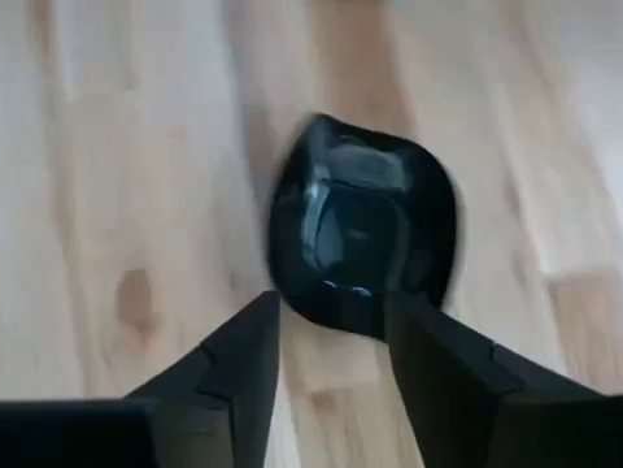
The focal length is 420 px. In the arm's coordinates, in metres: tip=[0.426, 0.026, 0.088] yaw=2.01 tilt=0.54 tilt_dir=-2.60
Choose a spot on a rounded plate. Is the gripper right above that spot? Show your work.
Rounded plate: pixel (362, 241)
Where the gripper would land: (334, 308)
Gap right in the image ≈ 0.011 m
Gap up in the image ≈ 0.027 m
Image right, in the arm's axes = (cos(yaw), sin(yaw)) = (cos(2.01), sin(2.01)) = (-0.425, 0.905)
Image up, in the arm's axes = (-sin(yaw), cos(yaw)) = (-0.905, -0.425)
Move = gap right * image right + gap up * image up = 0.011 * (-0.425, 0.905) + 0.027 * (-0.905, -0.425) = (-0.029, -0.002) m
Goal = tip + move = (0.426, 0.026) + (-0.029, -0.002) = (0.397, 0.024) m
Distance to move = sqrt((-0.029)^2 + (-0.002)^2) = 0.029 m
Lined up (within 0.02 m)? 0.029 >= 0.02, so no
